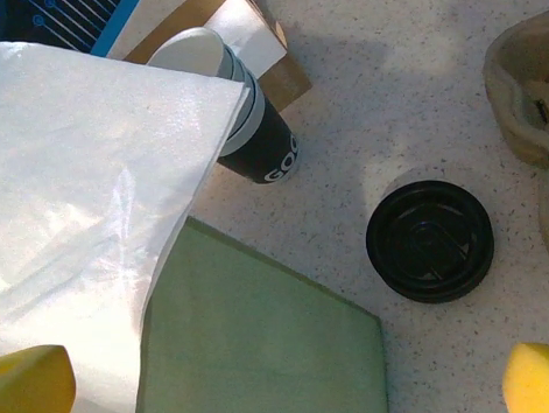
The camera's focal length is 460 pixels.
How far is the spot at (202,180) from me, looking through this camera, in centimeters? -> 14.7 cm.
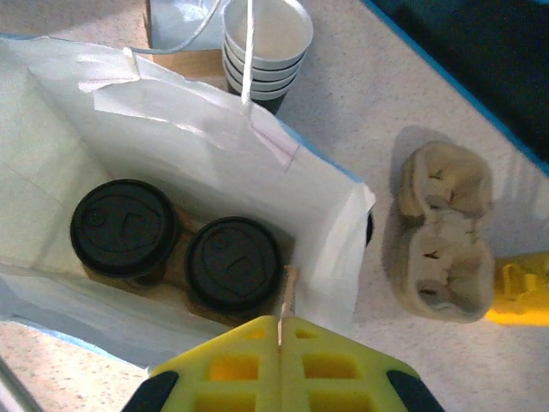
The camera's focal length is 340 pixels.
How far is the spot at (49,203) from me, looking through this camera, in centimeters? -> 25.4 cm.
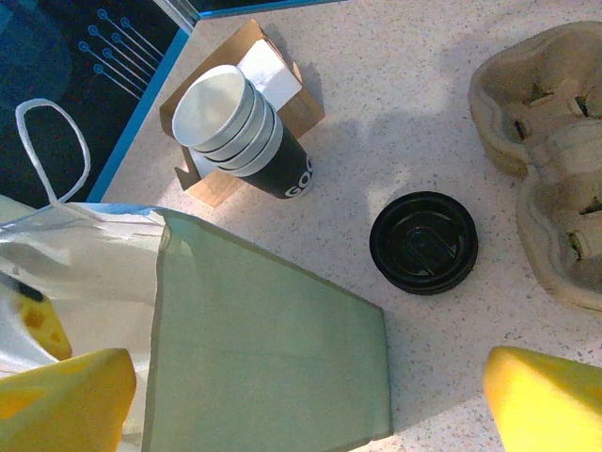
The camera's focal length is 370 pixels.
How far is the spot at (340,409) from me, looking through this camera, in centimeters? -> 23.4 cm.
